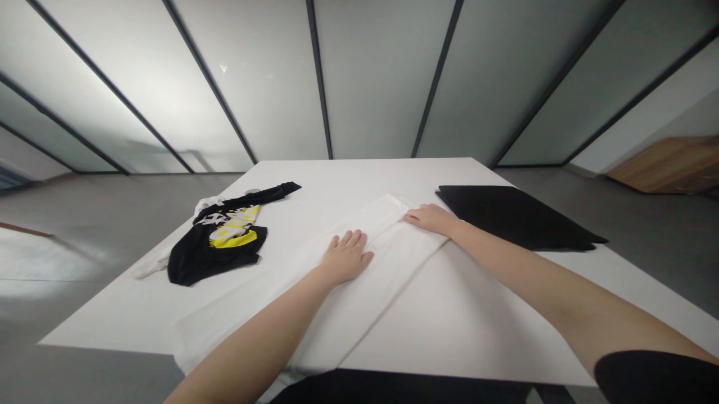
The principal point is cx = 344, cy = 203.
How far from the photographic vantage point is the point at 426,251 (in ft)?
1.448

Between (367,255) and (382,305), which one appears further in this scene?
(367,255)

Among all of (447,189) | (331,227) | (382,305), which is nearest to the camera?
(382,305)

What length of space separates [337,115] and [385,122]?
52.1cm

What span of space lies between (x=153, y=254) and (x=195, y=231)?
13.3 cm

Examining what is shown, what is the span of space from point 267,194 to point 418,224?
559 millimetres

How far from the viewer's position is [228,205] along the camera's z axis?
60.5 cm

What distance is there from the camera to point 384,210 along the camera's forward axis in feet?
1.961

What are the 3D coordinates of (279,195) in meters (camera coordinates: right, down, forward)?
(-0.257, -0.040, 0.691)

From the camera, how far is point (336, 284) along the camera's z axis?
0.349m

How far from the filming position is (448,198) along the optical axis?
646mm

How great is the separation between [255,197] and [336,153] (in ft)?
5.789

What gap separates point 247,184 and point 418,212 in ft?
2.488

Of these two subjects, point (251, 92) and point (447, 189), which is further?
point (251, 92)

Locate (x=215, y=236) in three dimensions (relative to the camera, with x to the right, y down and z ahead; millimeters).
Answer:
(-365, 125, 494)

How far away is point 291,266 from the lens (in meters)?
0.438

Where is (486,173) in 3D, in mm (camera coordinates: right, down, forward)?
(648, -180, 795)

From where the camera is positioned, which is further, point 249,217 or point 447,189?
point 447,189

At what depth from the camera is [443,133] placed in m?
1.932

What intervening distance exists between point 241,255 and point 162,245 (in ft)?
0.887

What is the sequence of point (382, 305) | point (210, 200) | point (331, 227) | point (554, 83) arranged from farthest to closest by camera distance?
point (554, 83) > point (210, 200) > point (331, 227) > point (382, 305)

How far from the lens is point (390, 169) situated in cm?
85.1

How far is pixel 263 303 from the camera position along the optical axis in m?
0.372
